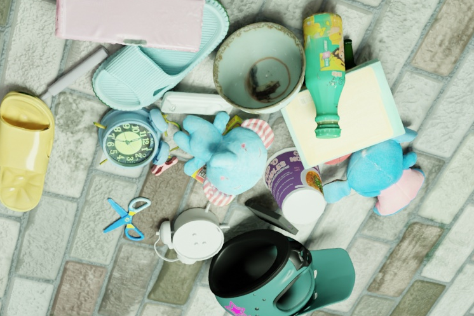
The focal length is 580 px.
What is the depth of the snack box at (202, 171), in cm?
114.4
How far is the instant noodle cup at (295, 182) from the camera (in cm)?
114.5
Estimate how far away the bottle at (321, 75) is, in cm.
99.5
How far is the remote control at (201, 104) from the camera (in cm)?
106.6
